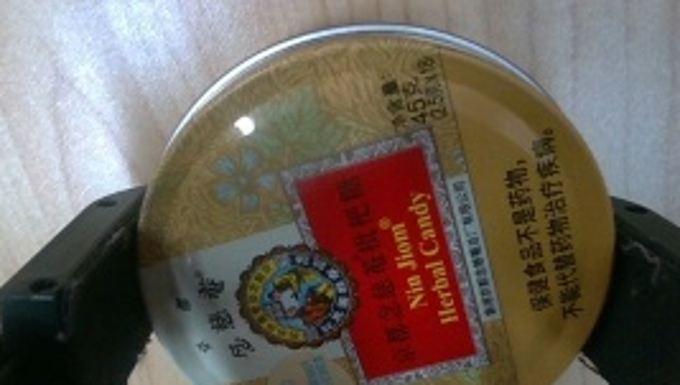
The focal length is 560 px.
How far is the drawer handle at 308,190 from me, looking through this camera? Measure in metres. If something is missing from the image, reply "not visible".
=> not visible
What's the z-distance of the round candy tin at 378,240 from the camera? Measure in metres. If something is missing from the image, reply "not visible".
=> 0.07 m.
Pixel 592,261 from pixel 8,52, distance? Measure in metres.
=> 0.10 m.
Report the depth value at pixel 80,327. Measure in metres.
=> 0.06 m.
